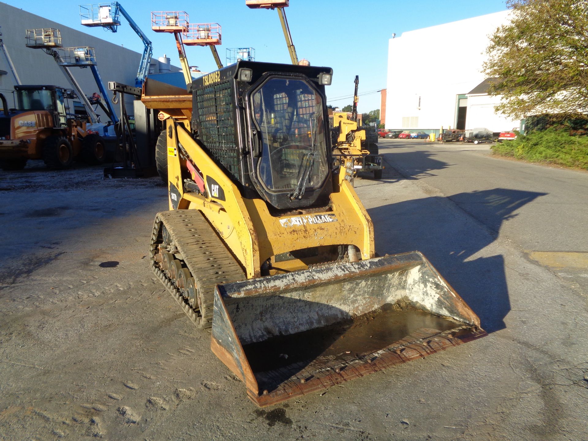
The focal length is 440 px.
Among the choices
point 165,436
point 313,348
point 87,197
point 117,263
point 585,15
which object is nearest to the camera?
point 165,436

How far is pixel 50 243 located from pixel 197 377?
196 inches

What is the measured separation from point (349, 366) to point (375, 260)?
113 cm

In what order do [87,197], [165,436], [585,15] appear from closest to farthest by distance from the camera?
[165,436] < [87,197] < [585,15]

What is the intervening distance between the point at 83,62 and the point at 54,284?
94.9ft

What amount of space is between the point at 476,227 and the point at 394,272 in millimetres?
4705

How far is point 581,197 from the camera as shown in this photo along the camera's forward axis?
35.9 feet

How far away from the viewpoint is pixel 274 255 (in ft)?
12.8

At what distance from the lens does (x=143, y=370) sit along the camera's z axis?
3.56 metres

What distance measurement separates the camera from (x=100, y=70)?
37.7 meters

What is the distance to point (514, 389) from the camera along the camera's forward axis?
10.9 ft

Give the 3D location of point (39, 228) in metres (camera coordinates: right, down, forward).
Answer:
(-4.70, 0.14, 8.10)

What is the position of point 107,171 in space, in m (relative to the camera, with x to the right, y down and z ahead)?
(-6.07, -1.60, 14.25)

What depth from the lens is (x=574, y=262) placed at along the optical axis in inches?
243

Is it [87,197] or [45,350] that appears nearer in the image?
[45,350]

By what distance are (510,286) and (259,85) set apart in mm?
3847

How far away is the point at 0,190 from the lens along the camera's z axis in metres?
12.0

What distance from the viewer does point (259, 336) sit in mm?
3738

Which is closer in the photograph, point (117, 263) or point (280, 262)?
point (280, 262)

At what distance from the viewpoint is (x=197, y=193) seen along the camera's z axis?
5.11 metres

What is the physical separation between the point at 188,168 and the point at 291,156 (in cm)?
144

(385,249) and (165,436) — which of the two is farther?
(385,249)

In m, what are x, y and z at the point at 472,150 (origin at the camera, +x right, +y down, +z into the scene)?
(12.81, -5.03, 31.56)
